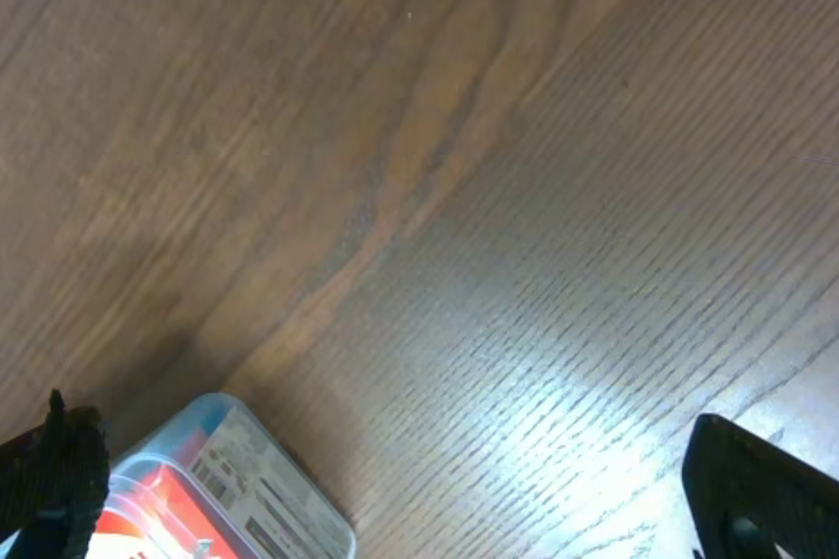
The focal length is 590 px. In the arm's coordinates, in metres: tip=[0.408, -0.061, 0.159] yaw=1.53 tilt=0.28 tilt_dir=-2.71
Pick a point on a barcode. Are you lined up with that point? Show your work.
Barcode: pixel (213, 484)
Going straight down, the gripper lands at: (446, 257)
Error right in the picture ≈ -0.087 m
Error up in the picture ≈ -0.084 m
Picture right, in the arm's axes = (cos(yaw), sin(yaw)) = (cos(1.53), sin(1.53)) = (0.041, 0.999)
Picture up, in the arm's axes = (-sin(yaw), cos(yaw)) = (-0.999, 0.041)
Move = error right · picture right + error up · picture up = -0.087 · (0.041, 0.999) + (-0.084) · (-0.999, 0.041) = (0.080, -0.090) m
New position = tip + move = (0.408, -0.061) + (0.080, -0.090) = (0.488, -0.151) m
Distance to move = √(0.080² + (-0.090)²) = 0.120 m
Lined up (within 0.02 m)? 0.120 ≥ 0.02, so no
